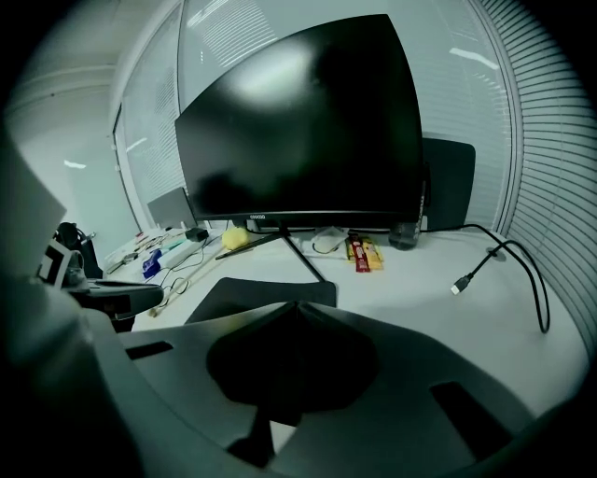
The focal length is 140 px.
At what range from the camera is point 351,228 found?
0.396m

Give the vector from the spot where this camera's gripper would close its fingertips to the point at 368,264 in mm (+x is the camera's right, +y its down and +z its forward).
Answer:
(141, 1, 146)

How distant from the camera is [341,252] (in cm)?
29.9

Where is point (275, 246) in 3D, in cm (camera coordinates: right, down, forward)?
(-6.5, 2.7, 38.0)

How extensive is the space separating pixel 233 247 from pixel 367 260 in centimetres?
35.0

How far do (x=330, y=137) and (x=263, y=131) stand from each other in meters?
0.122

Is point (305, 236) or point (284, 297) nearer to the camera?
point (284, 297)

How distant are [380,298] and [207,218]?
492 millimetres

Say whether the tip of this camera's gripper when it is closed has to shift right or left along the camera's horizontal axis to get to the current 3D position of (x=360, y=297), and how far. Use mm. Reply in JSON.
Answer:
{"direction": "right", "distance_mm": 108}

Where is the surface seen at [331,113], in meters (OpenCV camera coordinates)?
(0.047, -0.179, 0.163)

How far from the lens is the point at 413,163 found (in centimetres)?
15.0

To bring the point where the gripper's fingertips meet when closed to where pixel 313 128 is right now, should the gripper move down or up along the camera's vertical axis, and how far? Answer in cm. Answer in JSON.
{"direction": "up", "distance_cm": 21.8}

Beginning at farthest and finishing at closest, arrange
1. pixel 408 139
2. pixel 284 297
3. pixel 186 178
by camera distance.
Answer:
pixel 186 178 > pixel 284 297 > pixel 408 139

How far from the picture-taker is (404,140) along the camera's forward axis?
142mm

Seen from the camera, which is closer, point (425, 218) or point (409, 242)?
point (409, 242)

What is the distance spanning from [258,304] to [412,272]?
298 mm

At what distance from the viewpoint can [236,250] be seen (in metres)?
0.387

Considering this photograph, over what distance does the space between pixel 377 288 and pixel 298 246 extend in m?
0.209

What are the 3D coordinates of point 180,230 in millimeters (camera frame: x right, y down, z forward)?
(-745, -43, 727)

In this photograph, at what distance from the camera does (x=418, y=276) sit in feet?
0.707

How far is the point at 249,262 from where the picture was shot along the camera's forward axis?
34.2cm

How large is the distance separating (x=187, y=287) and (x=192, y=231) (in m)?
0.251

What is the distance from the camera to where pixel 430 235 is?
308 mm

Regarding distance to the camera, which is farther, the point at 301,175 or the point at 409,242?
the point at 409,242

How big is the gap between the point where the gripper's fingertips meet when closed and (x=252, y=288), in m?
0.185

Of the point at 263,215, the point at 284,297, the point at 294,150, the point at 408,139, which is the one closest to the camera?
the point at 408,139

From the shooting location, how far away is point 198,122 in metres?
0.254
